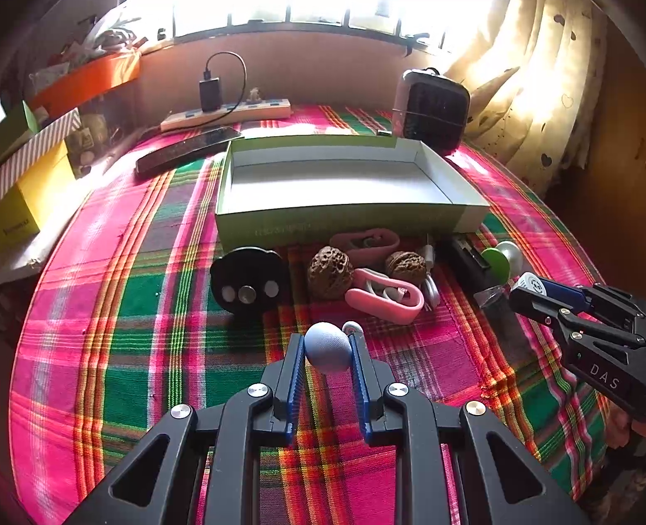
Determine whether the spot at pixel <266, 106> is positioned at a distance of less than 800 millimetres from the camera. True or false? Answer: true
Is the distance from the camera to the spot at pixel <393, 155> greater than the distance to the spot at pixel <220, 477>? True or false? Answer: true
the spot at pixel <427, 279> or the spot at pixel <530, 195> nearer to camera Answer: the spot at pixel <427, 279>
